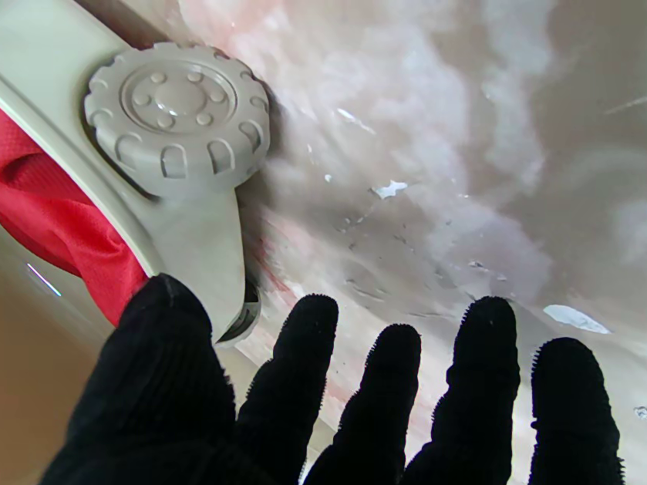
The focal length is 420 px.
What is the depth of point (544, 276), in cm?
12.5
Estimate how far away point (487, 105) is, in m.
0.10
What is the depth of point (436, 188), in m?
0.13
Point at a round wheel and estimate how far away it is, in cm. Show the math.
Pixel: (174, 101)
Endpoints: (86, 119), (268, 119)
Size in the image = 268 - 86 = 182 px
True size ≈ 5.6 cm
Depth = focal length · true size / size in the image = 420 · 5.6 / 182 = 12.9 cm
